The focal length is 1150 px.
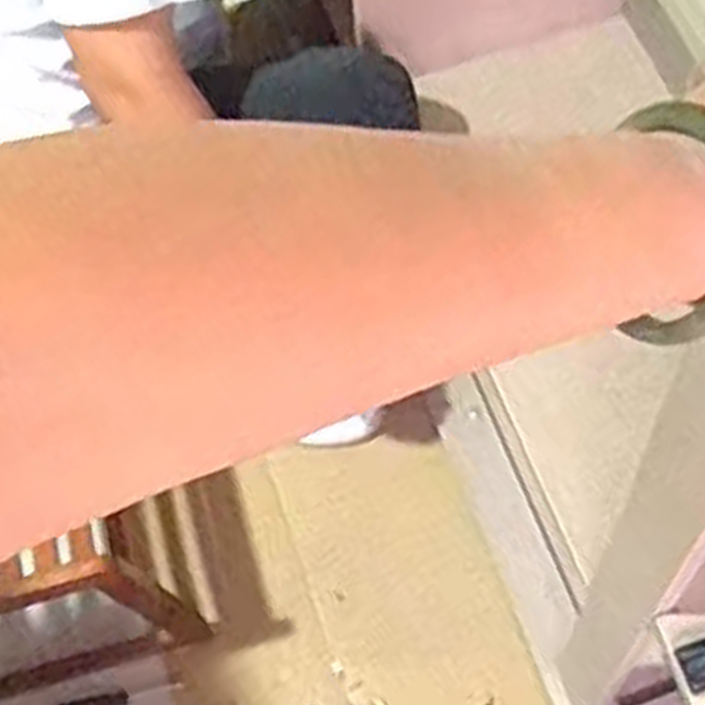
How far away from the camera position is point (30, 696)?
4.250ft

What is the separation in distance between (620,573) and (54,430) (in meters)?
1.159

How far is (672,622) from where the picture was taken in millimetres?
800

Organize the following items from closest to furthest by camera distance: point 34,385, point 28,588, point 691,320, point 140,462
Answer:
point 34,385, point 140,462, point 691,320, point 28,588

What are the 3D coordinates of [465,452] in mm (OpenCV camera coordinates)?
(139, 124, 1402)

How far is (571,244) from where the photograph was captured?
289 mm

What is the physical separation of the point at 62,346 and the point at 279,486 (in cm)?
120.9

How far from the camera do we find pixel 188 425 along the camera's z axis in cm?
23.9

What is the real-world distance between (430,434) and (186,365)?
47.22 inches

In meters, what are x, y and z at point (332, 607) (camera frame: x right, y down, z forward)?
(-0.024, 0.303, 1.353)

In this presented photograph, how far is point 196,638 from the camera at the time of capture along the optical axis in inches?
52.09

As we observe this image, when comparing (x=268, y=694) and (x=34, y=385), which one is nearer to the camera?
(x=34, y=385)

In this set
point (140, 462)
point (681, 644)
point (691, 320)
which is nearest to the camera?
point (140, 462)

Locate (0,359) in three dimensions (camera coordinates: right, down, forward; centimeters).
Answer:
(-5.9, 0.1, 19.6)

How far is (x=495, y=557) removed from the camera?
1.347m

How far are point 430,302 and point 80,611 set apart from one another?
114.0 cm

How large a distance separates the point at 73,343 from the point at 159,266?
2.2 centimetres

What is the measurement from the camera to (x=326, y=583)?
136.5 centimetres

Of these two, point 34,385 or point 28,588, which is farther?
point 28,588

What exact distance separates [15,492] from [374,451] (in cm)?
120.1

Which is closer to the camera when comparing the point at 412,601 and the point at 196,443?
the point at 196,443

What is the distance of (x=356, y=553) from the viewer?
137.8 centimetres

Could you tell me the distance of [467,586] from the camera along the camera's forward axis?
4.393 feet
